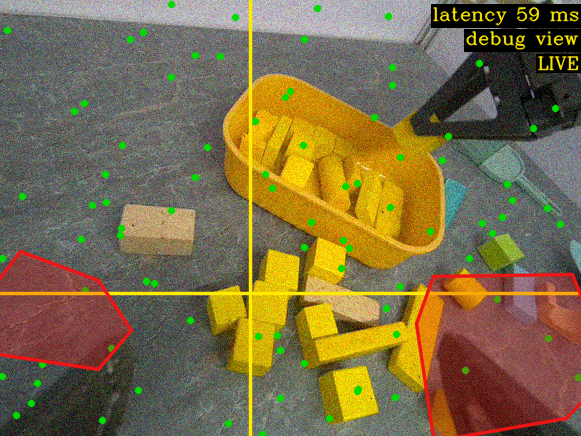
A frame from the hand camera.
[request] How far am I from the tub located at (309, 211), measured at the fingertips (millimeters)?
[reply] 211
